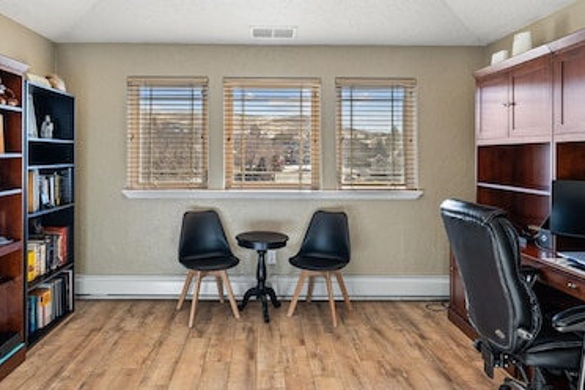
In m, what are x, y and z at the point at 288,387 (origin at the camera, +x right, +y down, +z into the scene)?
(-0.03, 1.13, 2.67)

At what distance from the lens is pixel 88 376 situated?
275 centimetres

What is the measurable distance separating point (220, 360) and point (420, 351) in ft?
4.57

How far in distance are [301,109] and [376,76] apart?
31.1 inches

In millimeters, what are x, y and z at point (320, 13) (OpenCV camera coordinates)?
(226, -1521, 3509)

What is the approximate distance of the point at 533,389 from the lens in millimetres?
2297

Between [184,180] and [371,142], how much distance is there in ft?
5.94

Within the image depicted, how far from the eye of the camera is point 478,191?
11.7 ft

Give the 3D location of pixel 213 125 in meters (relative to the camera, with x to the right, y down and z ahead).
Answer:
(-0.76, -0.67, 4.04)

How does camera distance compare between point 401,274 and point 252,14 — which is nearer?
point 252,14

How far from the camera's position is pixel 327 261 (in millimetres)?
3727

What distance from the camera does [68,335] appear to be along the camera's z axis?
3.34m

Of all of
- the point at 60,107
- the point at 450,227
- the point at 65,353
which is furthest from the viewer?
the point at 60,107

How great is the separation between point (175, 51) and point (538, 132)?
3070 millimetres

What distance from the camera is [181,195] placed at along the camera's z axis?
4018 millimetres

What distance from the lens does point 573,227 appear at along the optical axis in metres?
2.69

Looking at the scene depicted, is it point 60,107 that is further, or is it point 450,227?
point 60,107

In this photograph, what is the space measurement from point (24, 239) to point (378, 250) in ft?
9.65

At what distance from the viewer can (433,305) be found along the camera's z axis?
4.11 meters

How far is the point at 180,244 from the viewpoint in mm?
3831

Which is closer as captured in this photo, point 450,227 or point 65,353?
point 450,227

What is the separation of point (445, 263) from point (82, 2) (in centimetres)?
394

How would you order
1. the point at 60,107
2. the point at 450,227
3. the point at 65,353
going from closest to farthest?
the point at 450,227 → the point at 65,353 → the point at 60,107
